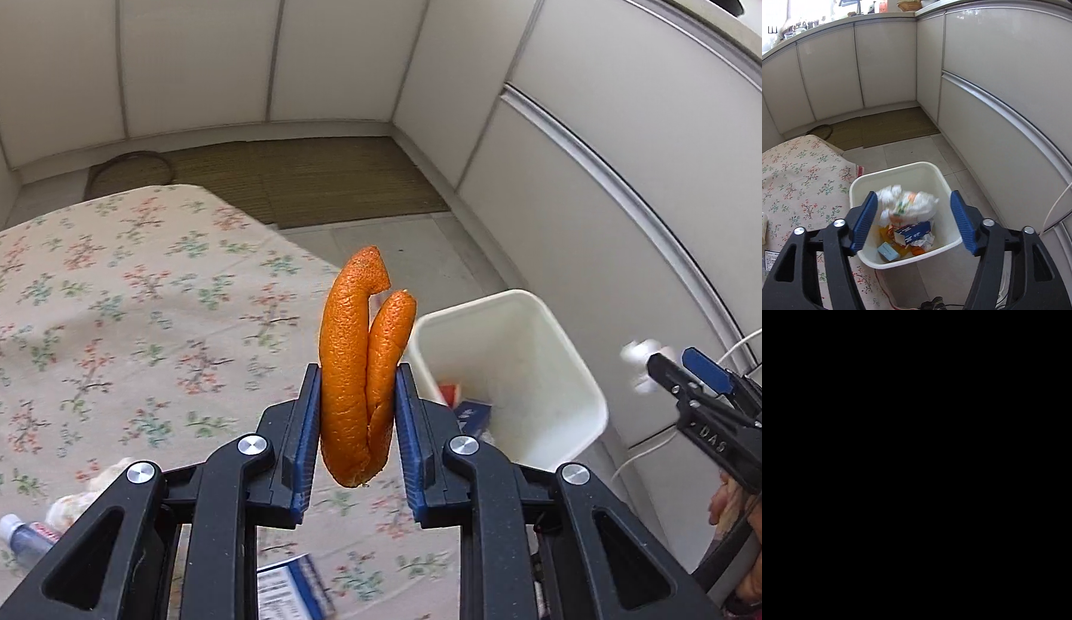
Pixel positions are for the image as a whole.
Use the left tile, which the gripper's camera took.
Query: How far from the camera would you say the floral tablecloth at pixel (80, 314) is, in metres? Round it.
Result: 0.28 m
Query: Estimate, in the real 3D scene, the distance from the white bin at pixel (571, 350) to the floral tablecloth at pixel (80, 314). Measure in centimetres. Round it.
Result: 58 cm
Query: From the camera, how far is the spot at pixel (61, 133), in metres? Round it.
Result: 0.60 m
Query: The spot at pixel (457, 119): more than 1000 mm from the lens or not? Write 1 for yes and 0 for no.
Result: 0
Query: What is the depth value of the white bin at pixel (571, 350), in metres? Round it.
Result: 0.45 m
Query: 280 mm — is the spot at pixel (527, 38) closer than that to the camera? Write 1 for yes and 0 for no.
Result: 0
